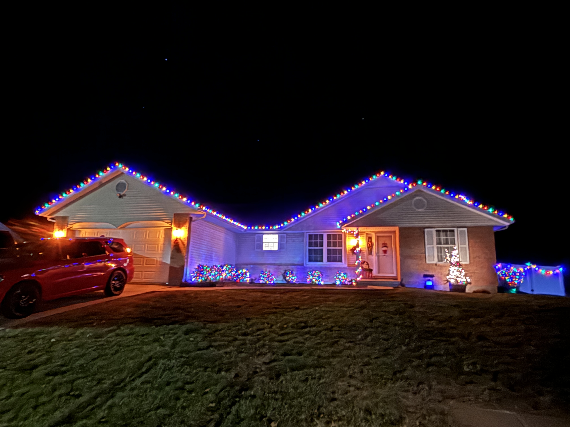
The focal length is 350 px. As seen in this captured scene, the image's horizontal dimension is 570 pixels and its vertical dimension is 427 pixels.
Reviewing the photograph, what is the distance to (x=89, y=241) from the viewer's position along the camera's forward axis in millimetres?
10109

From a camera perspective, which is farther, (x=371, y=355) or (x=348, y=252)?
(x=348, y=252)

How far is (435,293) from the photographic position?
10.9 metres

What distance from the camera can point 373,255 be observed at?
626 inches

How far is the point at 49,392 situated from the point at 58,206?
12.6 metres

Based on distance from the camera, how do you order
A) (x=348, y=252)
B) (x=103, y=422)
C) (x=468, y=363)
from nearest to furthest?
(x=103, y=422), (x=468, y=363), (x=348, y=252)

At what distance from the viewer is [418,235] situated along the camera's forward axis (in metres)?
14.2

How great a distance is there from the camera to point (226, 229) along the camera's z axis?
17.7 metres

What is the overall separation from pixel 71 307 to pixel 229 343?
16.5ft

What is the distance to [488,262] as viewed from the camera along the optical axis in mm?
13578

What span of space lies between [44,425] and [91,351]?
5.82 feet

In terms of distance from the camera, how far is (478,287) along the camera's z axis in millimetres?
13453

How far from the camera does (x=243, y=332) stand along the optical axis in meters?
6.73

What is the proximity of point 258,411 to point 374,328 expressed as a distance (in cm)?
332

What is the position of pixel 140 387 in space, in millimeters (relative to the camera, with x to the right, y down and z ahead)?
(-2018, 2437, 4898)

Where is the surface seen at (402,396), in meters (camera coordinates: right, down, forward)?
(1.51, 2.35, 4.50)

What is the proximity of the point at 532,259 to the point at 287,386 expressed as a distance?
1701 inches

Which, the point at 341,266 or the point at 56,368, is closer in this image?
the point at 56,368

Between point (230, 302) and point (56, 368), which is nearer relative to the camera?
point (56, 368)

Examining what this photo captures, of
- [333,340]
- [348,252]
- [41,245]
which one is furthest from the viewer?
[348,252]

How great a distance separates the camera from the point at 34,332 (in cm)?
682

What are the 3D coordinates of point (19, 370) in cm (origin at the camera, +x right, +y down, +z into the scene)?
(-408, 242, 539)

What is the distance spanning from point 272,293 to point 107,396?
637cm
